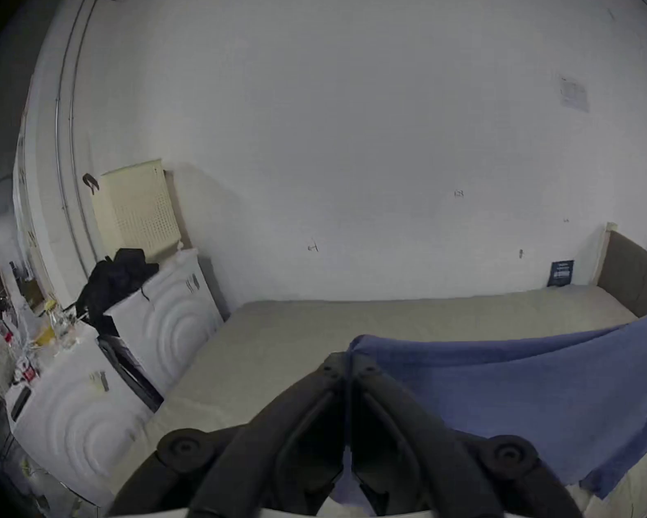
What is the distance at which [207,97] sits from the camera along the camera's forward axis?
0.860 m

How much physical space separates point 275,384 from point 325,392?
72.0 cm

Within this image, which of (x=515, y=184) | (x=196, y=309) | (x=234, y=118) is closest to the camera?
(x=515, y=184)

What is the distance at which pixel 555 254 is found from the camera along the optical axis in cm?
74.7

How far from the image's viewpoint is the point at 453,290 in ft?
3.154

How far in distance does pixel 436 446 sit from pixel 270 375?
0.789 meters

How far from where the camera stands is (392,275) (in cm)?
100.8

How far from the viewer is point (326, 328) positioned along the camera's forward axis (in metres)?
0.911

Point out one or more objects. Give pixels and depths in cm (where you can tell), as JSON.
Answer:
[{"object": "beige mattress", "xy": [340, 326], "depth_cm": 91.1}, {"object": "black bag", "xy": [114, 274]}]

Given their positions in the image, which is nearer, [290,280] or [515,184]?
[515,184]

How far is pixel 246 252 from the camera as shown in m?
1.150

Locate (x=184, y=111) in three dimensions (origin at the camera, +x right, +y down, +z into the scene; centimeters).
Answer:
(-73.6, -74.3, 90.8)

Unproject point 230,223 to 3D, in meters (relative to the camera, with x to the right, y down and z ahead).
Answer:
(-0.471, -0.174, 1.107)

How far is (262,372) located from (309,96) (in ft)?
3.438

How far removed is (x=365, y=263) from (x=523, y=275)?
79.6 cm

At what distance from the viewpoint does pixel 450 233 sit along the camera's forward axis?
868mm

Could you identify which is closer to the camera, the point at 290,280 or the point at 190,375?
the point at 190,375

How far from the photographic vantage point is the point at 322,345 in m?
0.823
